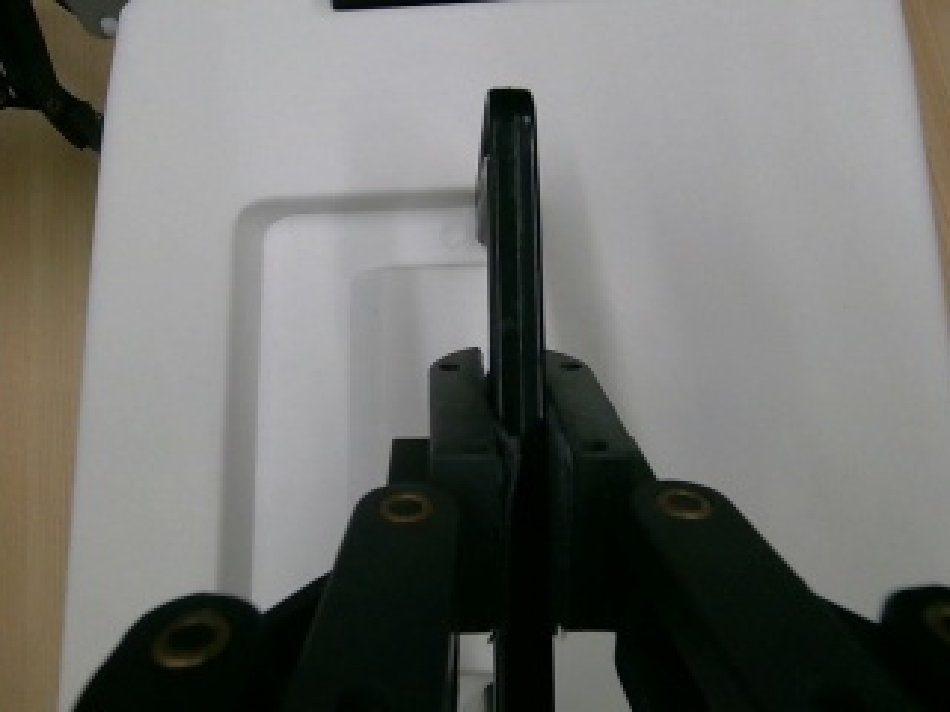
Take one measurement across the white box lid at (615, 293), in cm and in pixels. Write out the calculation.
Physical size ≈ 16.4 cm
Edges: (89, 355), (938, 256)
Size in the image = √((938 − 89)² + (355 − 256)²) = 855 px
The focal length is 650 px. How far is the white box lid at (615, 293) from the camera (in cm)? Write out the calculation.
Depth = focal length × physical size ÷ size in the image = 650 × 16.4 ÷ 855 = 12.5 cm
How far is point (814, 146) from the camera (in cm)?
12.8
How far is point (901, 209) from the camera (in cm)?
12.2
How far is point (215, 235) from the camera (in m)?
0.13
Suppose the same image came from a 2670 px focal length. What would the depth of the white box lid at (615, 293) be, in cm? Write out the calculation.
Depth = focal length × physical size ÷ size in the image = 2670 × 16.4 ÷ 855 = 51.2 cm
